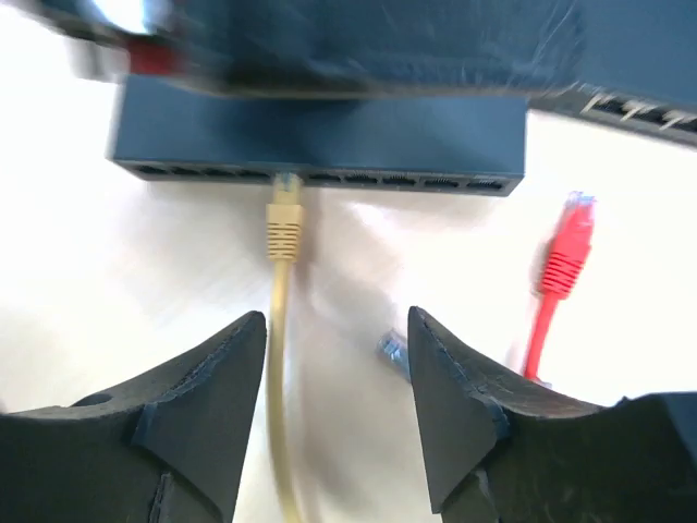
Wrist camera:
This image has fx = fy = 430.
<question>If the image were flipped top-to-bottom, would the red plug located at 566,253 lie to the left or right of the yellow plug located at 284,223?</question>
<answer>right</answer>
<question>If the wrist camera were aimed at the red plug located at 566,253, which way should it pan to aim at the dark switch located at 316,140, left or right?</question>
<answer>left</answer>
<question>Going from the bottom of the image toward the top, which do you get to later: the dark switch located at 316,140 or the red plug located at 566,253?</question>
<answer>the dark switch</answer>
